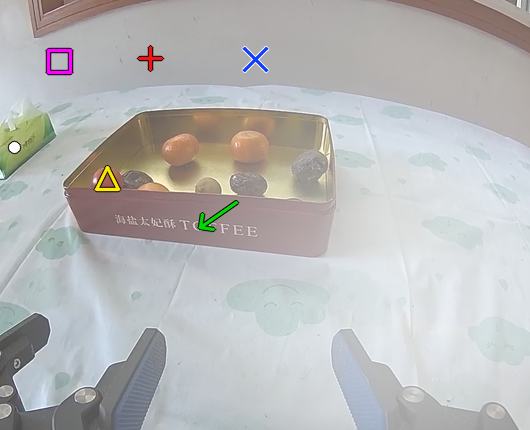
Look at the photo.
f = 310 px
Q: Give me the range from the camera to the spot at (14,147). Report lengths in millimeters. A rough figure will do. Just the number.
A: 360
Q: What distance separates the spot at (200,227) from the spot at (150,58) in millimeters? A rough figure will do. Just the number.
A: 679
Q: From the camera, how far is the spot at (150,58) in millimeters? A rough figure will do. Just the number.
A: 699
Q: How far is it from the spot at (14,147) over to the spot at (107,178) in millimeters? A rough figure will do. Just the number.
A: 287
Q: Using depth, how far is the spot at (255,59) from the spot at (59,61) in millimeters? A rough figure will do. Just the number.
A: 627
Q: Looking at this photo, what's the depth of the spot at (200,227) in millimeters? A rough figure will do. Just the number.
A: 234
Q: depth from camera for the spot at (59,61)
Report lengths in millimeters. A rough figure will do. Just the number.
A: 722
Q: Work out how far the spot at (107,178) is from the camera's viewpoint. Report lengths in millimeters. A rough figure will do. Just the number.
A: 249
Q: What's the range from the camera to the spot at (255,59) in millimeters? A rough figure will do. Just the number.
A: 666
